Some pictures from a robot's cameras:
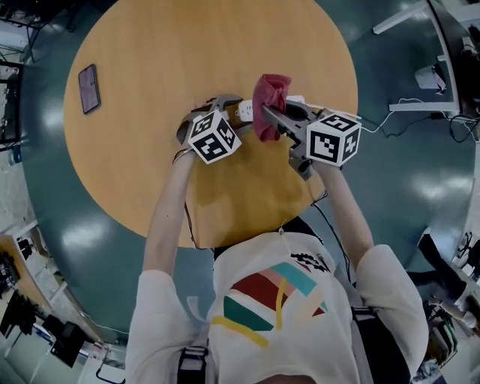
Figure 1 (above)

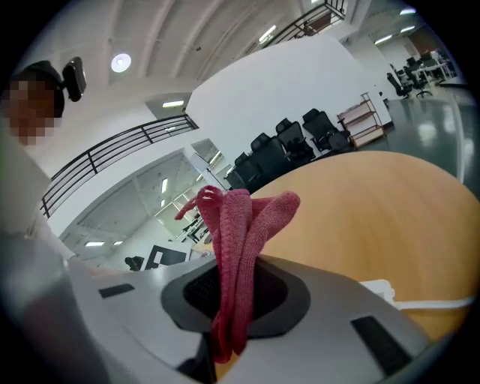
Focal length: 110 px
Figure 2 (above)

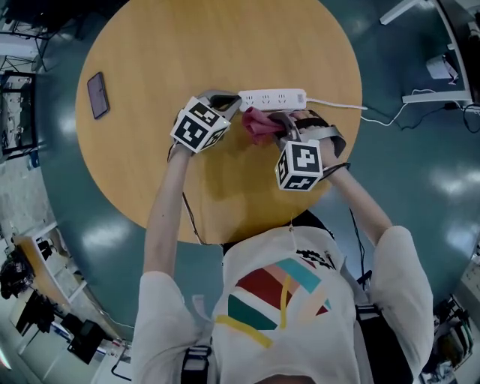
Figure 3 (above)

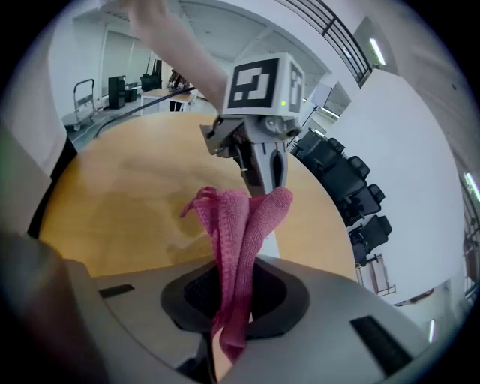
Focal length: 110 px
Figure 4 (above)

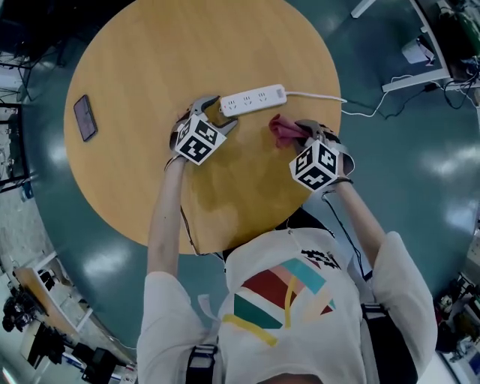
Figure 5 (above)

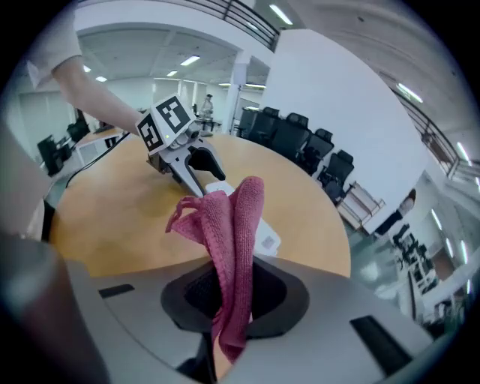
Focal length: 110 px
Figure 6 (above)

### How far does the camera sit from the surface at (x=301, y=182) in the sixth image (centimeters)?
~45 centimetres

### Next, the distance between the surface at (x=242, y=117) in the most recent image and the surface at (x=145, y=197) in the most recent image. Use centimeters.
~281 centimetres

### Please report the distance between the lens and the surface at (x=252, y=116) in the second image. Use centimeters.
~227 centimetres

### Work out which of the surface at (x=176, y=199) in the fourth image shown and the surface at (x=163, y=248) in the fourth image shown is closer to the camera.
The surface at (x=163, y=248) in the fourth image shown

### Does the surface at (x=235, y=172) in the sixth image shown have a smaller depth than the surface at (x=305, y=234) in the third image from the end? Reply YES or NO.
NO

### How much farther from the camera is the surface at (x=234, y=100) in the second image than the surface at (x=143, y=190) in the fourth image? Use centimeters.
202 centimetres

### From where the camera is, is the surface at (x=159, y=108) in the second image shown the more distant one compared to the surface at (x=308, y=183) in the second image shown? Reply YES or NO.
YES

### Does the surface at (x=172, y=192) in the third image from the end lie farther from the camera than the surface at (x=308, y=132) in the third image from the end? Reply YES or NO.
NO

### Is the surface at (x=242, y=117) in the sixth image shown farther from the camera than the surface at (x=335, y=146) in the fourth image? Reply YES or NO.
YES

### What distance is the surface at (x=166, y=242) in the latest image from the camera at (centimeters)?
~15 centimetres

